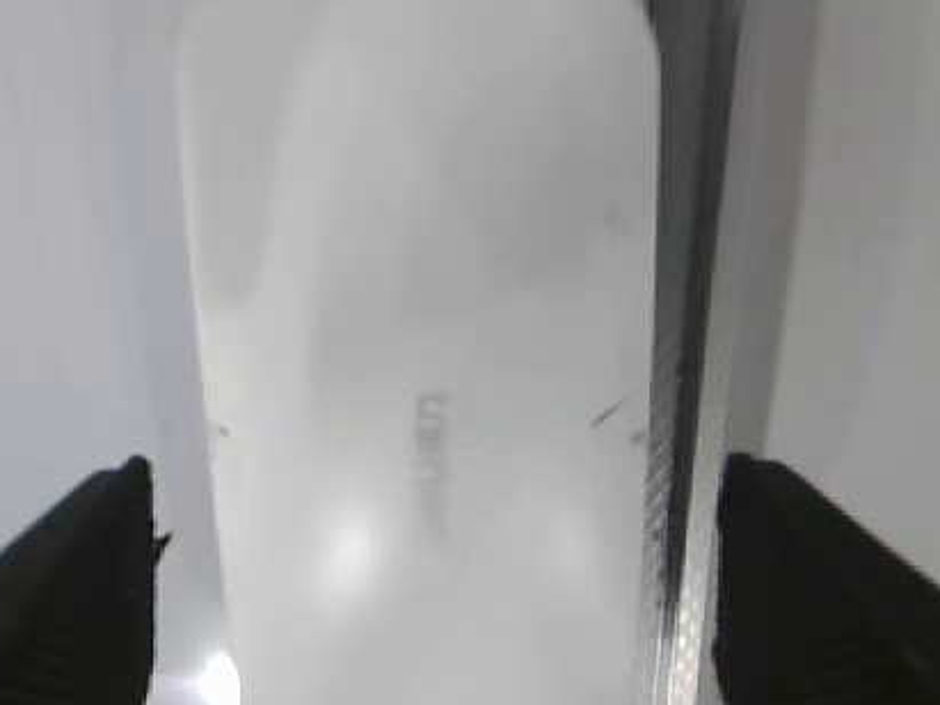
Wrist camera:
### Tell me the along-axis distance from the gripper's tips to the eraser at pixel x=419, y=369.
31 millimeters

### For a straight-on approach to the eraser at pixel x=419, y=369, what lateral and vertical repositioning does the gripper need first?
1 millimeter to the left, 4 millimeters up

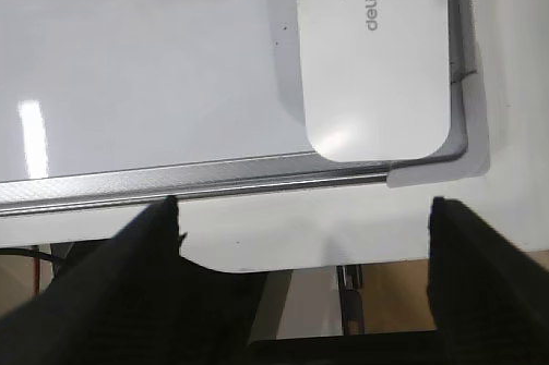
### Tell me the along-axis distance from the gripper's tips to the eraser at pixel x=374, y=25.
113 millimeters

### For a straight-on approach to the eraser at pixel x=374, y=25, what lateral and vertical repositioning does the gripper need first?
32 millimeters to the right, 20 millimeters up

